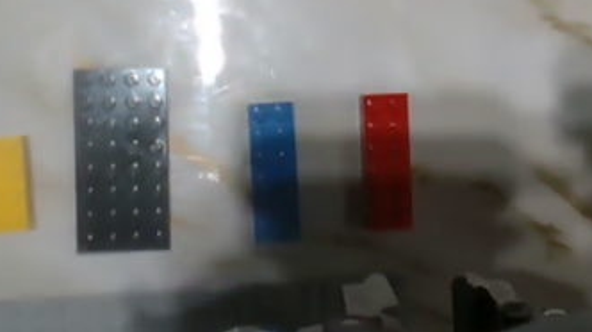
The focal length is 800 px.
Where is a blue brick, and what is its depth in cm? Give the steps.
Pixel: (270, 115)
Endpoints: (270, 105), (277, 242)
Span in pixels = √((277 - 270)² + (242 - 105)²) = 137 px
Actual span ≈ 4.9 cm
Distance from the camera = focal length · actual span / span in pixels = 800 · 4.9 / 137 = 28.6 cm
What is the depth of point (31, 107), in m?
0.281
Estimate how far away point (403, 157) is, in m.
0.288
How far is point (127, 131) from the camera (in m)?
0.282
